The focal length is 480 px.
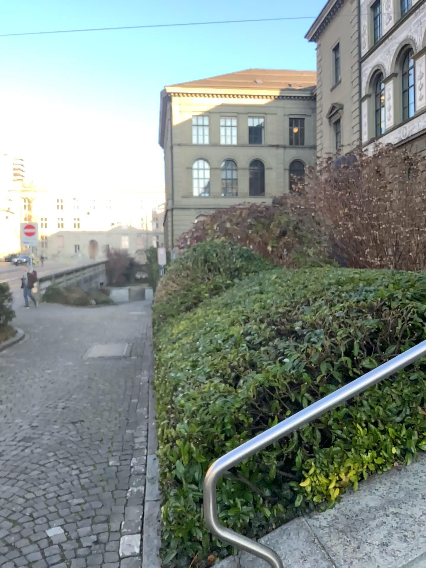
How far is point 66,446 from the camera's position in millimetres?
4305

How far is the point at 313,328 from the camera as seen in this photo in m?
2.93

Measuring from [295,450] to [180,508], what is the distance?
709mm

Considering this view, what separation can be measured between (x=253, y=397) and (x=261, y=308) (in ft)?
5.49

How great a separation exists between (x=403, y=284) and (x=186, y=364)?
165cm

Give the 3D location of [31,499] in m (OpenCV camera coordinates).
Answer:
(-1.29, 1.58, 3.39)

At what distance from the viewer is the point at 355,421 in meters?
2.44

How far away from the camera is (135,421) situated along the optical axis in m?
4.95

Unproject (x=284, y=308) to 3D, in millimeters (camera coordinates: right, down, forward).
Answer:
(567, 242, 3762)

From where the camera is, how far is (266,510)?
7.87ft

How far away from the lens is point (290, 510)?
245 centimetres

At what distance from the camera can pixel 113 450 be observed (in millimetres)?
4242

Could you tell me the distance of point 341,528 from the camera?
2.19 metres

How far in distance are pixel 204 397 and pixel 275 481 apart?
58cm

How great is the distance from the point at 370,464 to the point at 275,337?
96cm

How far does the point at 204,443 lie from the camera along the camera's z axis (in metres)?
2.48

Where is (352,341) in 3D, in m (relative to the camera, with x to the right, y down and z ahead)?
(0.76, 0.35, 2.58)

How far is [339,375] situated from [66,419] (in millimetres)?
3462
